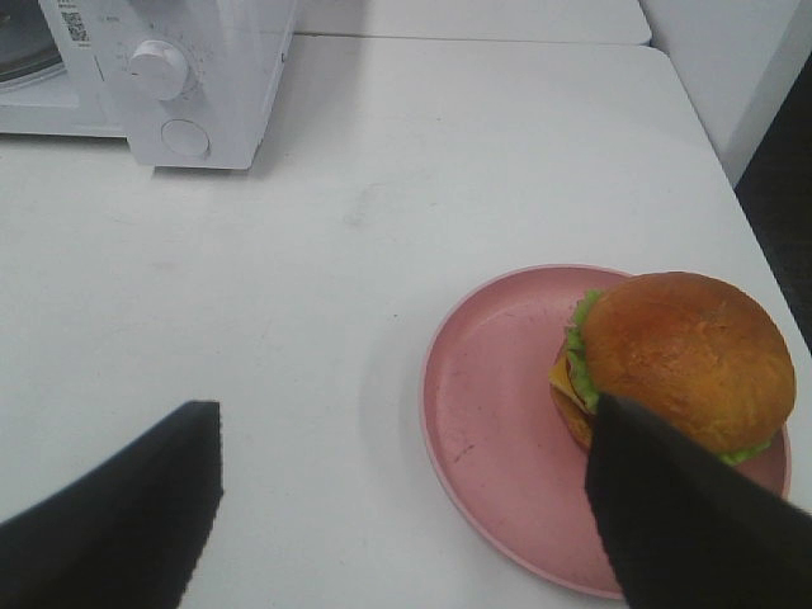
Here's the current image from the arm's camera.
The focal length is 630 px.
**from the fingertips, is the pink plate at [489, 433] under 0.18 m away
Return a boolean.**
false

